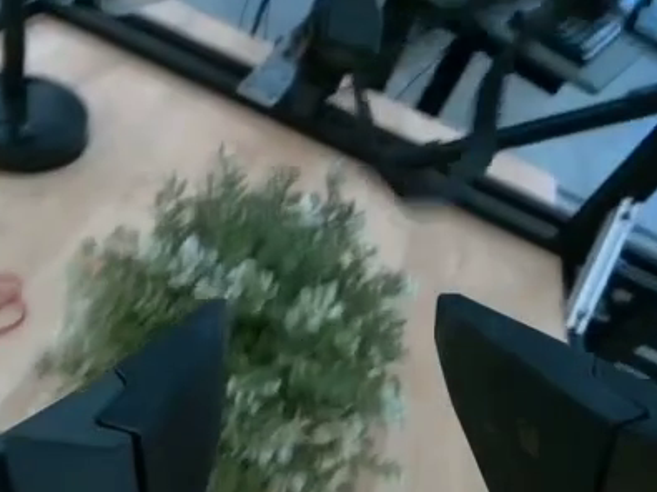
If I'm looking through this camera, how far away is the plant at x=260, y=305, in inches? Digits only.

8.6

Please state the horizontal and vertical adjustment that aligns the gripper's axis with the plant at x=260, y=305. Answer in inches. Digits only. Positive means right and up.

[-0.7, -2.0]

